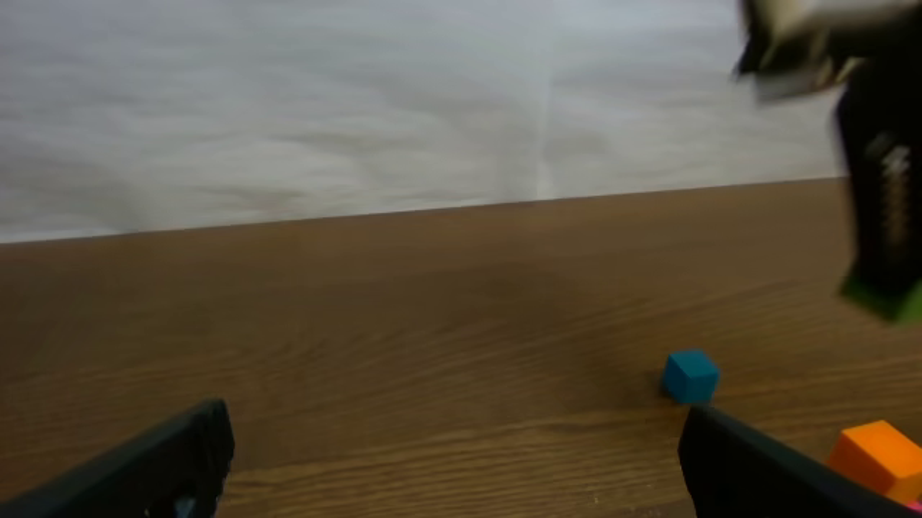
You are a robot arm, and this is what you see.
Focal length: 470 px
**What tool-frame translation puts the tip on the orange cube at pixel (875, 458)? Tell me briefly.**
Move the gripper 20.6 cm right, 11.8 cm down and 10.6 cm forward.

**Is the blue cube at pixel (693, 373) beyond where the jaws end up after a 50 cm advance along their pointing direction? True or false?**
False.

**Tell me the sideways distance I'd have to cover to line up with the blue cube at pixel (693, 373). Tell me briefly.**
For the blue cube at pixel (693, 373): 15.9 cm right.

